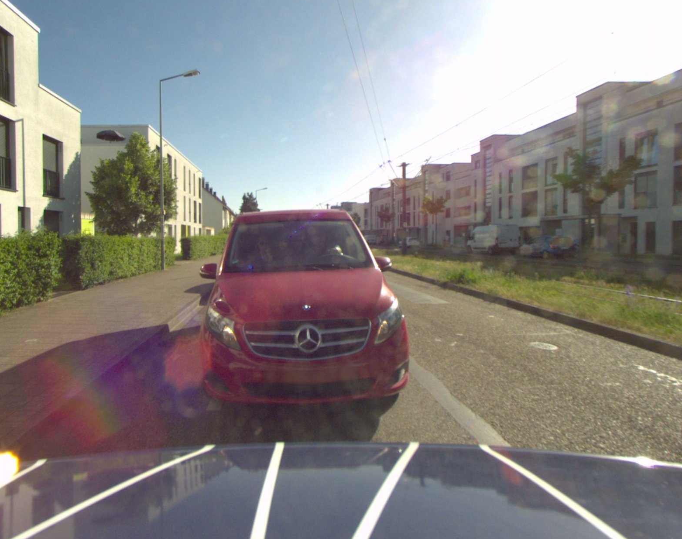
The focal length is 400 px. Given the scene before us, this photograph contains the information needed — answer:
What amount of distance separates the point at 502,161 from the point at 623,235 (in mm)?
16963

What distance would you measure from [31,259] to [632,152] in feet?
122

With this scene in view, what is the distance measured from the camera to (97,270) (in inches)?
412

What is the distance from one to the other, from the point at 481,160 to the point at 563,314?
4781cm

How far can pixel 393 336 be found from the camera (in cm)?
359

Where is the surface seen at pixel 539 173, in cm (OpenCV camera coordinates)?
(1957, -994, 4372)

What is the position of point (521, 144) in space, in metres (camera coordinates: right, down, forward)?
(18.97, -13.75, 46.26)

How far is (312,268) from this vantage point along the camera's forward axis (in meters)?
5.09

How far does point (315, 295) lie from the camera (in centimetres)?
366

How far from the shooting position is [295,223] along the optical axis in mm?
4909

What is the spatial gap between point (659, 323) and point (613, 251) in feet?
90.8

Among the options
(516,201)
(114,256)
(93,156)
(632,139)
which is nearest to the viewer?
(114,256)

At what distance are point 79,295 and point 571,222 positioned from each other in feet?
127

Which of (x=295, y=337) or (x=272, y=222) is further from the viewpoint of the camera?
(x=272, y=222)

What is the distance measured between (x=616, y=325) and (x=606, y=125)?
109 ft

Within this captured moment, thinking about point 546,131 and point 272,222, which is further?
point 546,131

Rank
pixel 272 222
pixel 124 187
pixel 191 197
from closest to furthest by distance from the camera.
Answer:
1. pixel 272 222
2. pixel 124 187
3. pixel 191 197

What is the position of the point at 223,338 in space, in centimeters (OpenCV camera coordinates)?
(-97, 55, 311)

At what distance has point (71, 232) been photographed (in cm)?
1513

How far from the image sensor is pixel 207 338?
324 cm

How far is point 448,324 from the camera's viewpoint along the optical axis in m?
7.71

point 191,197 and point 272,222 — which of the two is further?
point 191,197

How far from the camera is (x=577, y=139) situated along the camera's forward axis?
36546mm
